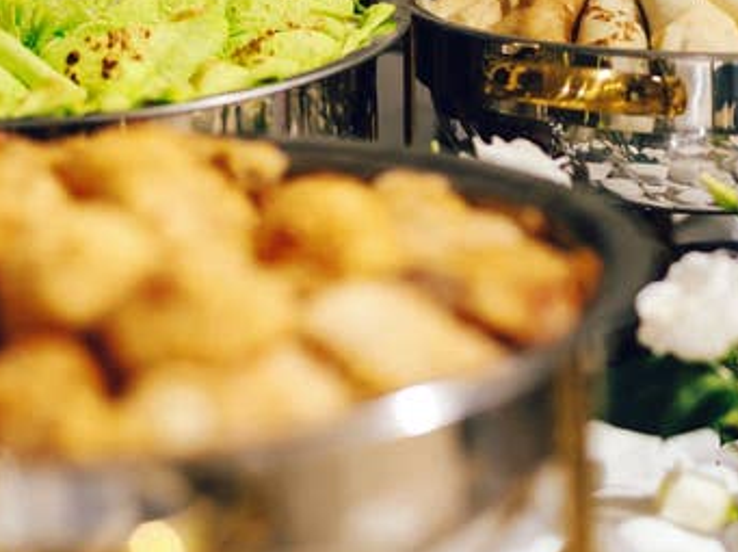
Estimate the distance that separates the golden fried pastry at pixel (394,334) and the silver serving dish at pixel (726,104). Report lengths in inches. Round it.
18 inches.
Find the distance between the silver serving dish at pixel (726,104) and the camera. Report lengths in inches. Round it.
56 inches.
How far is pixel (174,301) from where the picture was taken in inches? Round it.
39 inches.
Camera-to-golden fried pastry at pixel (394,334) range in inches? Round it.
39 inches.
